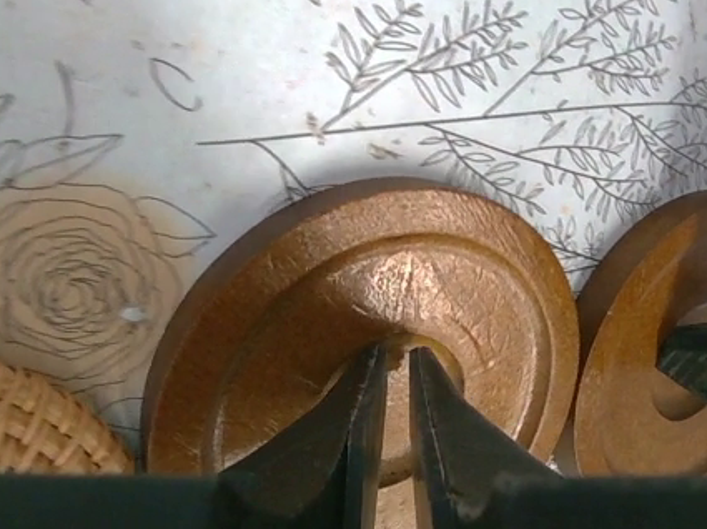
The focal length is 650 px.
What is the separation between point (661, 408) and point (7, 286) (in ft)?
0.588

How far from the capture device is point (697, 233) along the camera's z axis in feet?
0.579

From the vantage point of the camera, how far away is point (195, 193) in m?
0.126

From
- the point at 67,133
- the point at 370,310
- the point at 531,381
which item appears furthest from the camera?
the point at 531,381

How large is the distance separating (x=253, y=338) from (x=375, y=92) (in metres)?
0.056

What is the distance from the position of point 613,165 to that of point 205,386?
11.7cm

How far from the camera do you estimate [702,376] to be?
0.177 m

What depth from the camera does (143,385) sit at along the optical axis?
133mm

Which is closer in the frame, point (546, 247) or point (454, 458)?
point (454, 458)

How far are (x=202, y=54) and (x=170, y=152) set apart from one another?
19 mm

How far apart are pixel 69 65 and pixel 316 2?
0.045m

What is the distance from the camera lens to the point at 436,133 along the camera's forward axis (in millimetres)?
143

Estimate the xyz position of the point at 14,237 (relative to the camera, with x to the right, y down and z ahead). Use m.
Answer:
(-0.058, -0.005, 0.116)

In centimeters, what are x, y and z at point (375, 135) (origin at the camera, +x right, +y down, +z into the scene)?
(0.5, -2.7, 13.7)

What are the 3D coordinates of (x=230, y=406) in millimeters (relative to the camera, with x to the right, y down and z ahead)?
(-25, 29, 134)

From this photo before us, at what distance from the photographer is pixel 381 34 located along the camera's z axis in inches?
5.17

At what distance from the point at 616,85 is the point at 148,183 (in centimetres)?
11.6

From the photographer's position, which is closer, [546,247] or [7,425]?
[7,425]

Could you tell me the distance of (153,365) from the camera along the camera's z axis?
0.431 feet

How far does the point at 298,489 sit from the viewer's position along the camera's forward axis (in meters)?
0.069

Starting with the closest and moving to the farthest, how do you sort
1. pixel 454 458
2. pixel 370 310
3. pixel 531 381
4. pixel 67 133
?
pixel 454 458, pixel 67 133, pixel 370 310, pixel 531 381

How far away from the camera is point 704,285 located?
0.186 meters
